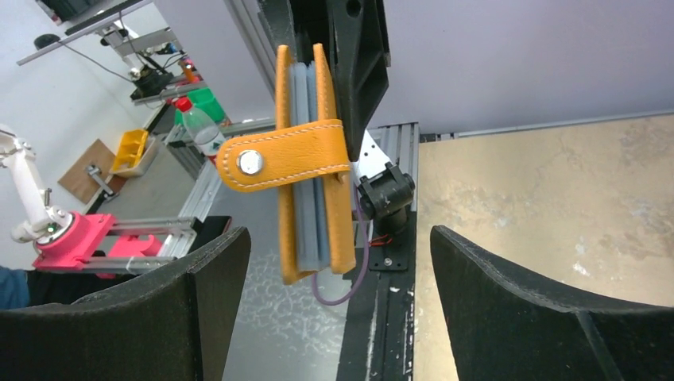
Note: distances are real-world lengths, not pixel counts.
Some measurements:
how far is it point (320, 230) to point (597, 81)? about 0.778m
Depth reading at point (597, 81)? about 0.679m
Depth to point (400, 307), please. about 0.561m
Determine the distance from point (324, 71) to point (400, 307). about 0.480m
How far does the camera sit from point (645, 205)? about 0.551m
